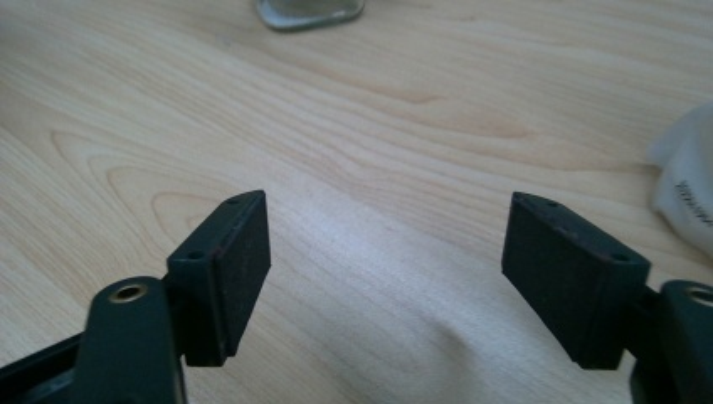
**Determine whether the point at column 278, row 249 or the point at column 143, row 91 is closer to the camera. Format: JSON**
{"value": "point at column 278, row 249"}

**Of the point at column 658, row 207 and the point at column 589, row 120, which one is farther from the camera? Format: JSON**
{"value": "point at column 589, row 120"}

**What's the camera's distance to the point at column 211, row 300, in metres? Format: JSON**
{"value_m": 0.068}

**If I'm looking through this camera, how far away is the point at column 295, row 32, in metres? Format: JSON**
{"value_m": 0.238}

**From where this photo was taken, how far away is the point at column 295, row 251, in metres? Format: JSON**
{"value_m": 0.139}

